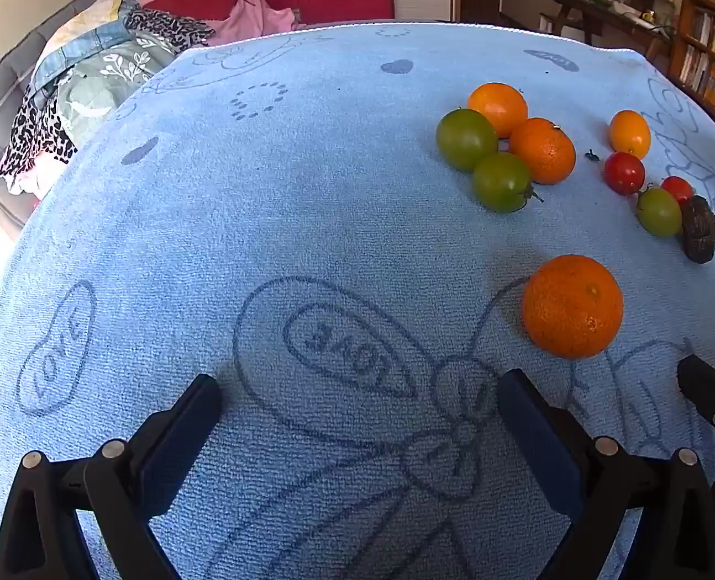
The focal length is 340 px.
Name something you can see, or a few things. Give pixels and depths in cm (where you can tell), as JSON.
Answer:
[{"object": "light blue towel", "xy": [274, 224], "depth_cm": 15.5}, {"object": "dark rough brown fruit", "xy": [701, 230]}]

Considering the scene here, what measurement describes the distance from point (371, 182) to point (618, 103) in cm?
28.9

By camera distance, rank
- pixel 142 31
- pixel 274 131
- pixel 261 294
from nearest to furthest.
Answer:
pixel 261 294 → pixel 274 131 → pixel 142 31

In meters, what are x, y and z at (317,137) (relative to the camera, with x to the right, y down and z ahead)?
(-0.025, -0.094, 0.195)

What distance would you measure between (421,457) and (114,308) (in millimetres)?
149

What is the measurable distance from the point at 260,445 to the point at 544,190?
0.595ft

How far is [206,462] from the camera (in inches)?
3.82

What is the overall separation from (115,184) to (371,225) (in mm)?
191

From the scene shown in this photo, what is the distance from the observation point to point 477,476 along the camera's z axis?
0.307ft

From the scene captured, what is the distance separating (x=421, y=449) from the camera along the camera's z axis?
100mm

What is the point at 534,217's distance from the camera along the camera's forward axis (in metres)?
0.151

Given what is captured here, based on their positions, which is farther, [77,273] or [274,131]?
[274,131]

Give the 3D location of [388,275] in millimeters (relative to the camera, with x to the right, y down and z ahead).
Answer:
(13, -6, 137)

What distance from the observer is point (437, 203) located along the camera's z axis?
15.8 centimetres

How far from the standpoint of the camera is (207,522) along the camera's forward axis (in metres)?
0.085

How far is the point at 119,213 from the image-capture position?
0.172 m

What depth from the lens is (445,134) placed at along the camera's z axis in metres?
0.156

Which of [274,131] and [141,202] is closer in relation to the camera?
[141,202]
